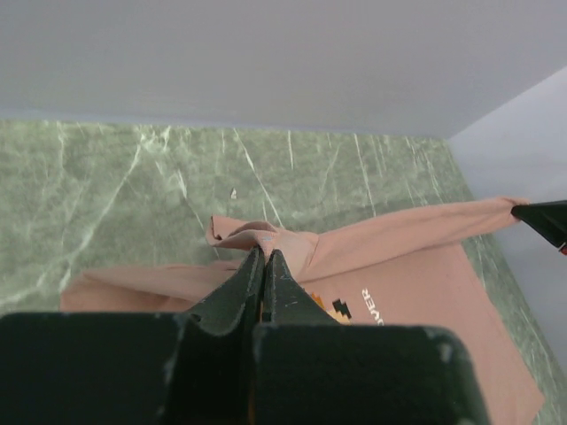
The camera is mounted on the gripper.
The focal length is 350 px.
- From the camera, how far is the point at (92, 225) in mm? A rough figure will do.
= 302
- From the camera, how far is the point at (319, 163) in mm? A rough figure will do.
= 508
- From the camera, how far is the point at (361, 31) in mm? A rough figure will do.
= 366
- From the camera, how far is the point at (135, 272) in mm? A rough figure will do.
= 271
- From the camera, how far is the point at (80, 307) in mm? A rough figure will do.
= 263
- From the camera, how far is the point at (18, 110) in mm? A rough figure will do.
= 300
